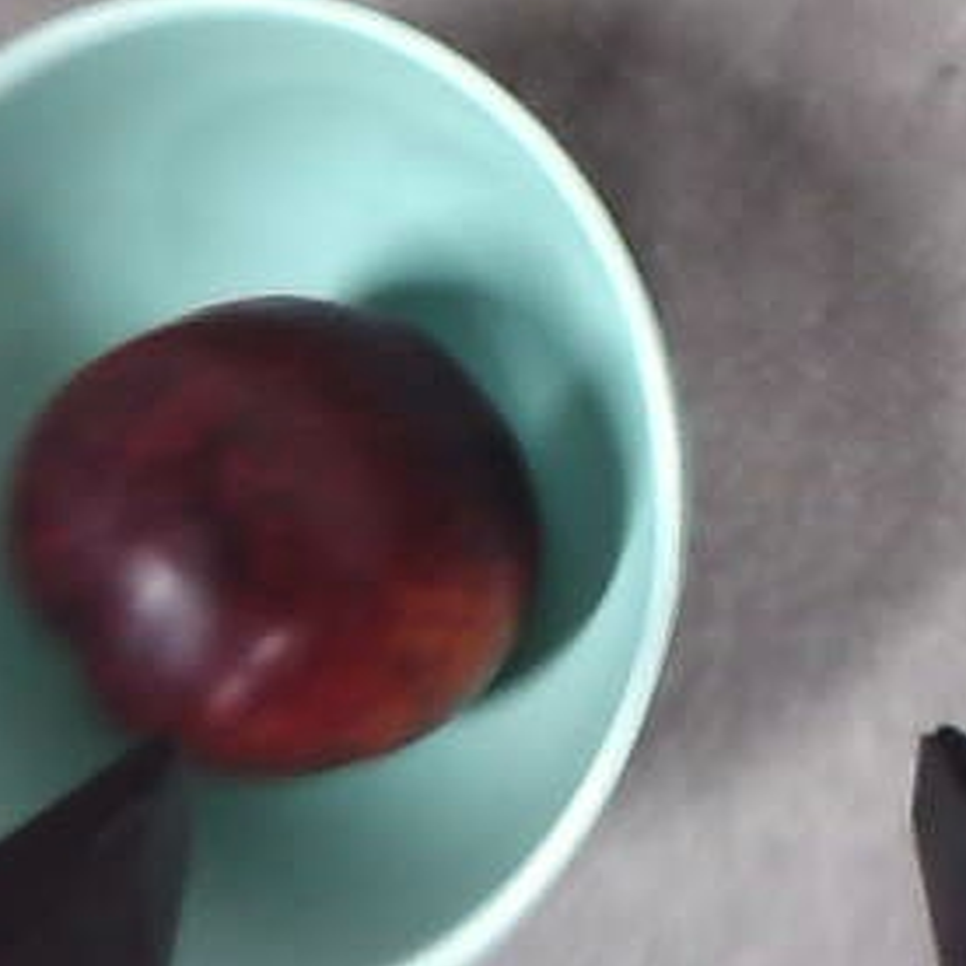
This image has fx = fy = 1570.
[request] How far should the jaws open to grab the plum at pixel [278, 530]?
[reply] About 5.8 cm, judging by the image.
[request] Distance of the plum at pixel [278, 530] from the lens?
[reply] Around 17.7 cm.
